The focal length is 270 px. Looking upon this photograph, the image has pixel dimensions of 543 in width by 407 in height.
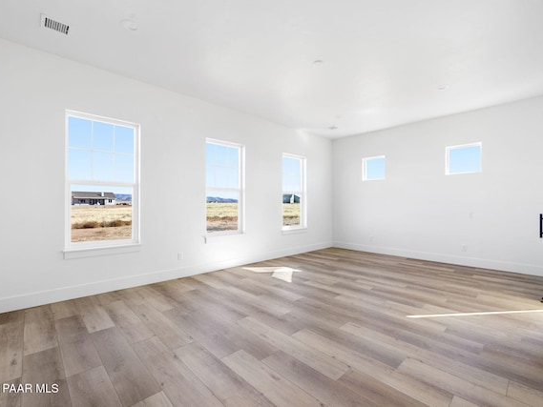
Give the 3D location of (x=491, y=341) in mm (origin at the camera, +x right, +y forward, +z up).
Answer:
(1918, 2389, -1206)

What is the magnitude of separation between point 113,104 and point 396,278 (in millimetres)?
4934

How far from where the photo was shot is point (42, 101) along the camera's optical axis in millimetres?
3195

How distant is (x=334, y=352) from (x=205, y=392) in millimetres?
1036

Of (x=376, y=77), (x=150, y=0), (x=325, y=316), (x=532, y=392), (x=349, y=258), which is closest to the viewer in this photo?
(x=532, y=392)

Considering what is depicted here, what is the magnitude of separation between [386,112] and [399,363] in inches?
179

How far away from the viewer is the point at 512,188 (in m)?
4.80

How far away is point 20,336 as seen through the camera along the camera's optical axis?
2.43m

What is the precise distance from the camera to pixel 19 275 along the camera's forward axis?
9.95 feet

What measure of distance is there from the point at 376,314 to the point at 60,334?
3109 millimetres

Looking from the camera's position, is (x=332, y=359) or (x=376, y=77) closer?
(x=332, y=359)

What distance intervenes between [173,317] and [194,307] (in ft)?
1.07

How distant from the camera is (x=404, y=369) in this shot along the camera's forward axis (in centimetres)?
197

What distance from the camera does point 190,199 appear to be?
14.8 ft

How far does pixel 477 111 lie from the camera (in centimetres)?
514

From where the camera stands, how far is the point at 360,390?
1.75 m

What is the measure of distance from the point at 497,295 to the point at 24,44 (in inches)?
257

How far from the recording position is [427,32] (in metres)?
2.82

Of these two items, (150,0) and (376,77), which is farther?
(376,77)

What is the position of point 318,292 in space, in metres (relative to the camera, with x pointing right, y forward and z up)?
(0.63, 3.69, -1.20)

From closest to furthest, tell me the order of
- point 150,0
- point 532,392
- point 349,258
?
1. point 532,392
2. point 150,0
3. point 349,258

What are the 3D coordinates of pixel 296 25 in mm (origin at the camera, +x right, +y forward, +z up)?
(246, 2724, 1783)

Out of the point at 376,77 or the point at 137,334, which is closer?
the point at 137,334
